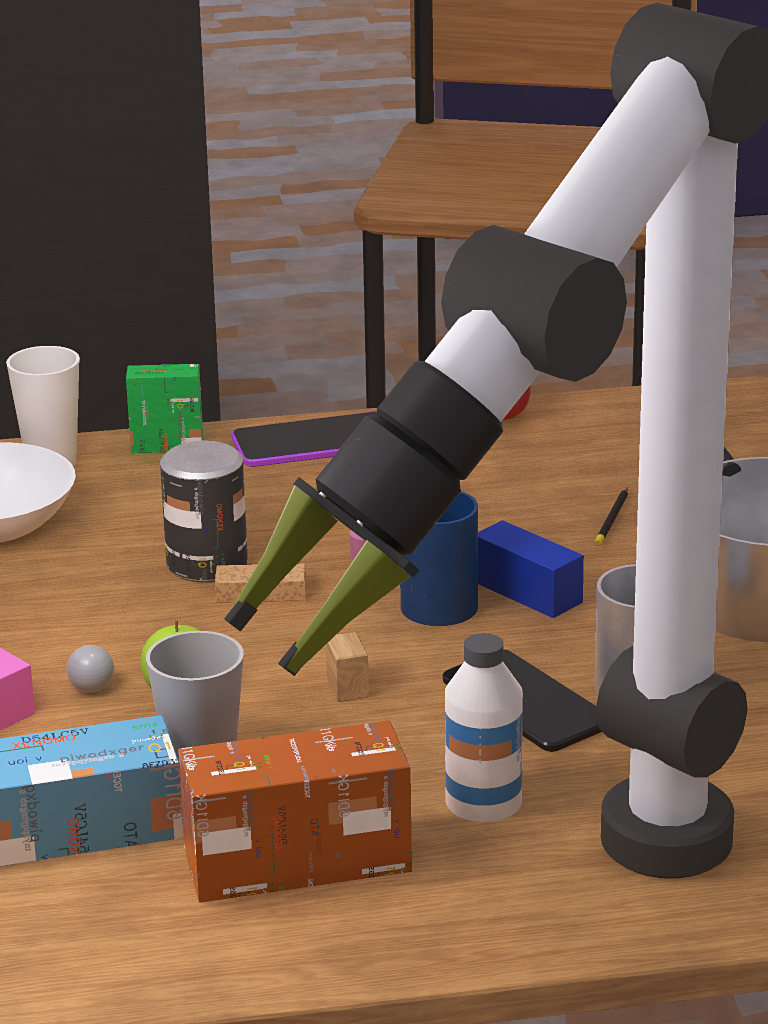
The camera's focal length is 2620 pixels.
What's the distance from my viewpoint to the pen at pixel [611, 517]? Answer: approx. 2.44m
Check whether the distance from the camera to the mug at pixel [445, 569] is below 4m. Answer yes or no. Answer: yes
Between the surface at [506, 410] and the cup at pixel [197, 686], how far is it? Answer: approx. 0.53m
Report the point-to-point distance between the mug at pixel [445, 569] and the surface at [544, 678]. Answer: approx. 0.14m
